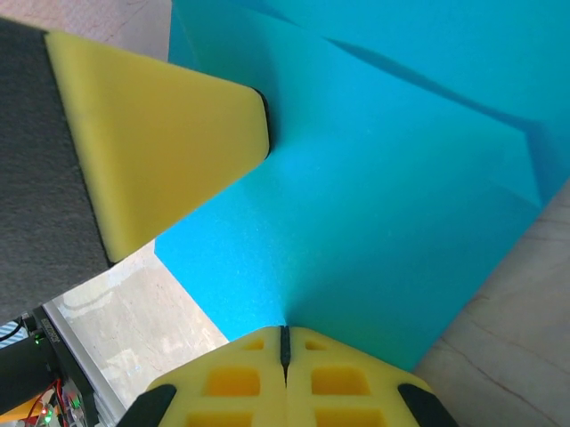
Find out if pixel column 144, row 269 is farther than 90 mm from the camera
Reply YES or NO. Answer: YES
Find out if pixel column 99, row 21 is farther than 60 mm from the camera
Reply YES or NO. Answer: YES
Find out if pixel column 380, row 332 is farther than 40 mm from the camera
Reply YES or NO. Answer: YES
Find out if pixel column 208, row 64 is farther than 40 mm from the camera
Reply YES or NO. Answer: YES
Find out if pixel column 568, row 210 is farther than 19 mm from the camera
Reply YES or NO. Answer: YES
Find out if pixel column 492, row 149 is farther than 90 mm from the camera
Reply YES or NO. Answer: NO
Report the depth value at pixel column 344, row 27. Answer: roughly 61 mm
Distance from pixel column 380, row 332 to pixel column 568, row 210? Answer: roughly 40 mm
